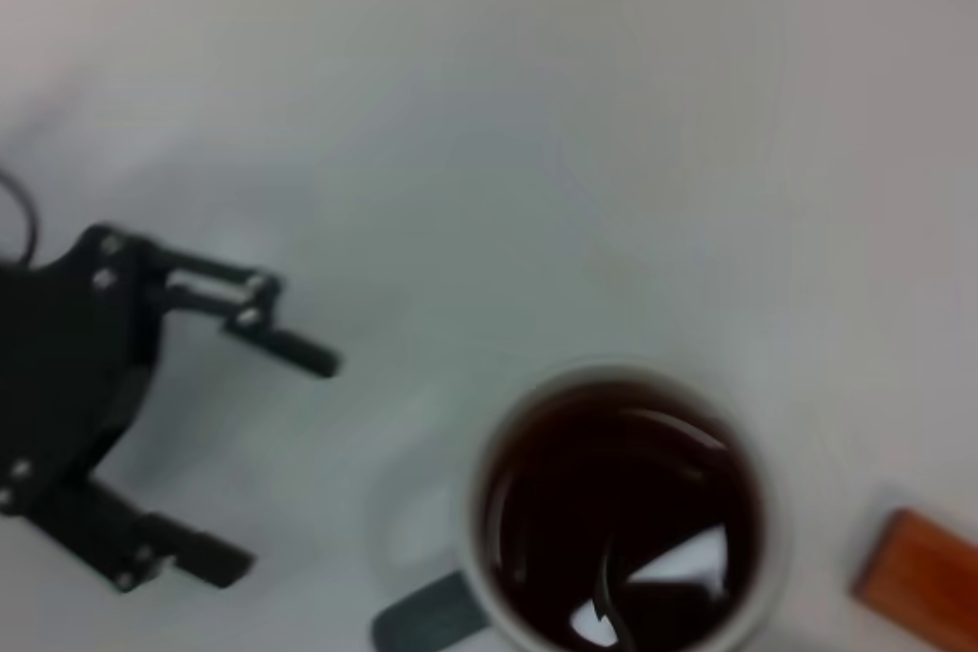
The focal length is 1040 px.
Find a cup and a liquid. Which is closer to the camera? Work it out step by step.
Cup: pixel (446, 613), depth ≈ 32.7 cm
Liquid: pixel (619, 464), depth ≈ 28.8 cm
Comparison: 28.8 < 32.7
Closer: liquid
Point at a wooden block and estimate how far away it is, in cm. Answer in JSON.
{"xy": [918, 581], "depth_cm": 30.9}
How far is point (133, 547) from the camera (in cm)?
30.0
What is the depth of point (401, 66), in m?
0.392
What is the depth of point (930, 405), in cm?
33.3
